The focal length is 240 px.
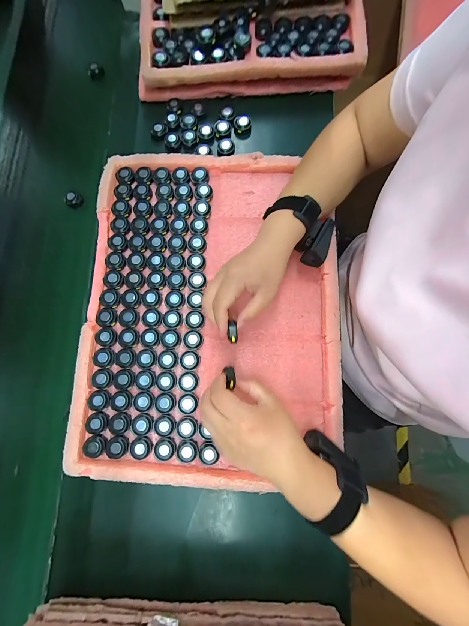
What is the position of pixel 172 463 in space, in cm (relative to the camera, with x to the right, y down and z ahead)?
(-8.8, 21.1, 32.5)

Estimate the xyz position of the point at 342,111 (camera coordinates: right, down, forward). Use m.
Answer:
(0.137, -0.256, 0.340)

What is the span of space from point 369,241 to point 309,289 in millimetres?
108

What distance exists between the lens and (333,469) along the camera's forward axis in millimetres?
256

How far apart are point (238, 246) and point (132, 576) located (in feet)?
1.63

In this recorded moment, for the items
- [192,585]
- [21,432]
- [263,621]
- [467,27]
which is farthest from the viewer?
[21,432]

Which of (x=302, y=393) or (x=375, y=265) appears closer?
(x=375, y=265)

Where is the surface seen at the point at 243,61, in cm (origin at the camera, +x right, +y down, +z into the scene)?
(1.1, -42.2, 44.1)

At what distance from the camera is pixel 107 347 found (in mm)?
350

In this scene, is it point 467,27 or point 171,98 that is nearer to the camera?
point 467,27

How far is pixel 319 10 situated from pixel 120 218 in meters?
0.50

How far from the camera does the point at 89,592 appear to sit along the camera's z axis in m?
0.29

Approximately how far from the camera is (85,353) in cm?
34.5

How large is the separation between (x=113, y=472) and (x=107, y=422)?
65 mm

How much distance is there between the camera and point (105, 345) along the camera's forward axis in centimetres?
34.9

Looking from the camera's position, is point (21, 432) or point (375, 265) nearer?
point (375, 265)

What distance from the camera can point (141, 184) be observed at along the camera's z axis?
0.41m

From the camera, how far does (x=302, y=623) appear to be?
0.889 feet

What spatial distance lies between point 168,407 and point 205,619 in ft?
0.81

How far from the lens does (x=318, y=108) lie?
505 millimetres

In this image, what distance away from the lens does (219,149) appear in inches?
17.65

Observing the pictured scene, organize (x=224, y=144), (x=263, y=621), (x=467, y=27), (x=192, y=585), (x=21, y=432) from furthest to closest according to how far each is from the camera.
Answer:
(x=21, y=432), (x=224, y=144), (x=192, y=585), (x=263, y=621), (x=467, y=27)

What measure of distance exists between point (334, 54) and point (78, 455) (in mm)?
739
